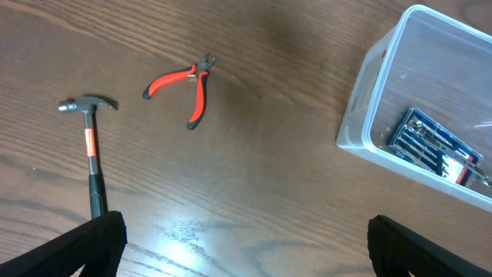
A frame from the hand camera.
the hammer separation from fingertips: 32 cm
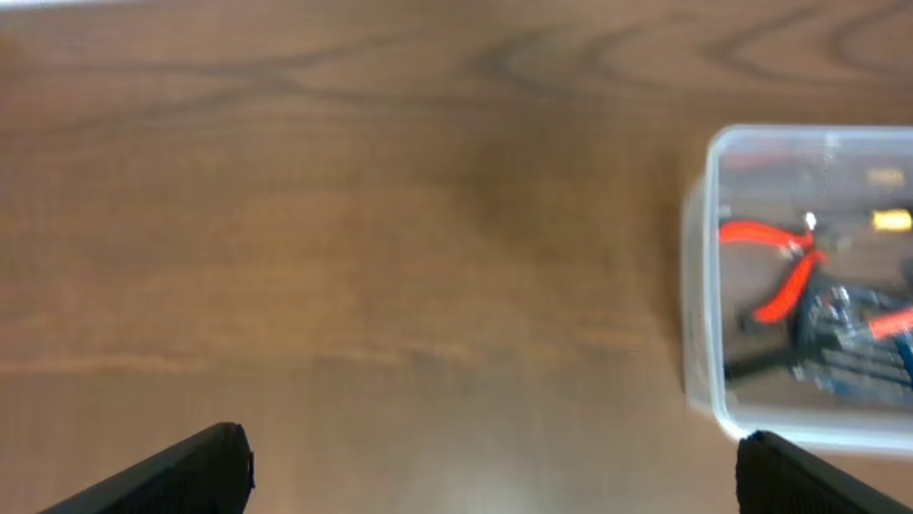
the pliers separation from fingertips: 38 cm
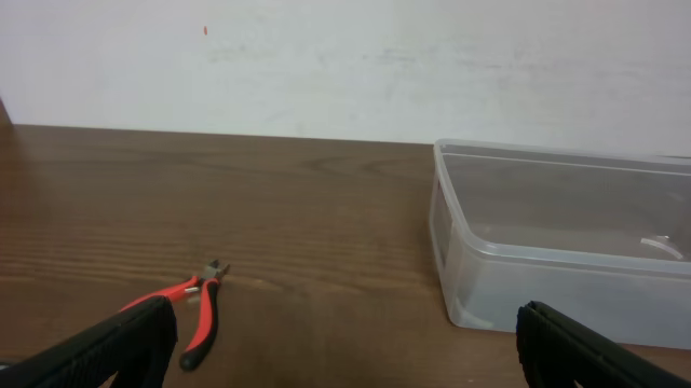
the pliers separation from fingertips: 25 cm
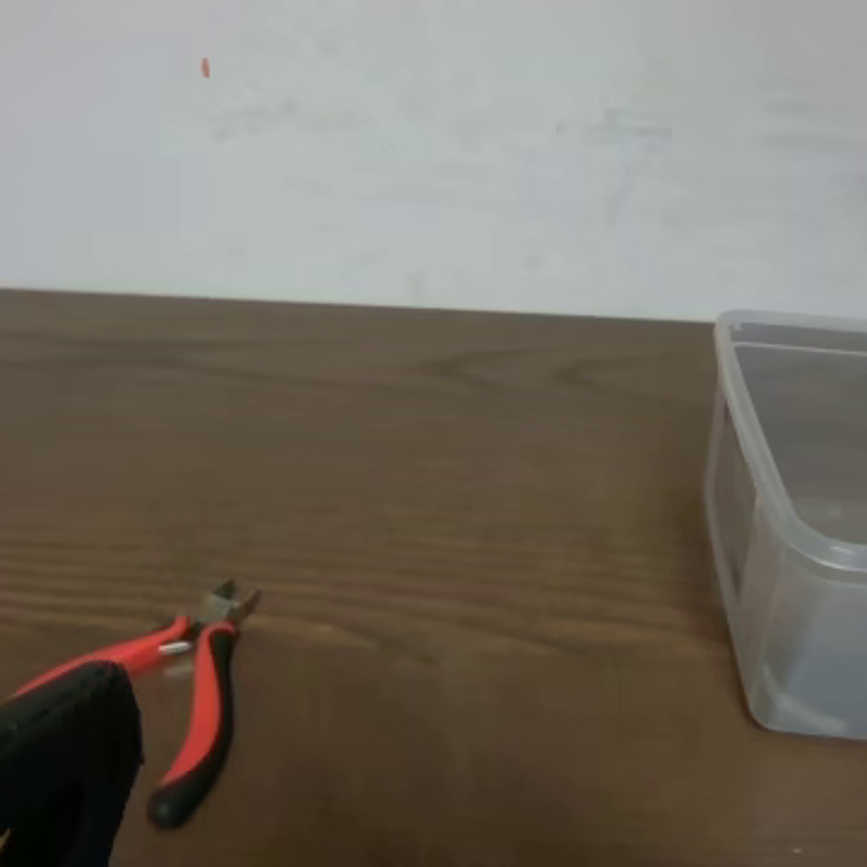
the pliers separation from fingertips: 25 cm
